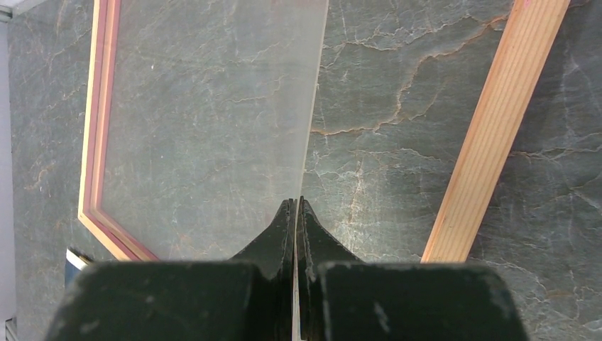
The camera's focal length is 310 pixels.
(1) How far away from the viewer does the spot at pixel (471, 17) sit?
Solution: Around 15.6 centimeters.
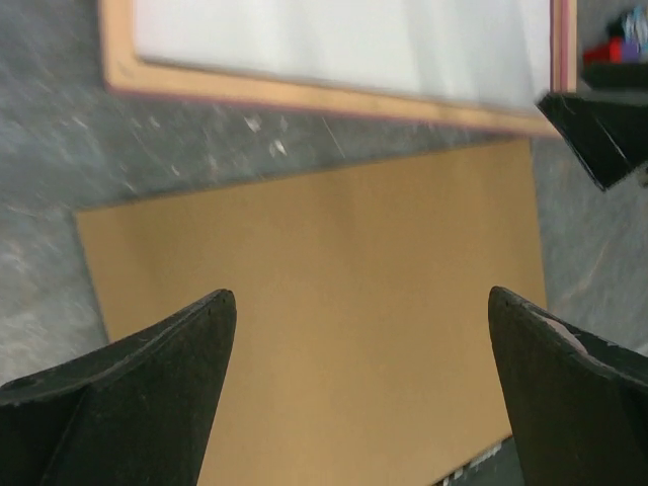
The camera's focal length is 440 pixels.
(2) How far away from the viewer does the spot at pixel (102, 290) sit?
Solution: Around 28.1 centimeters.
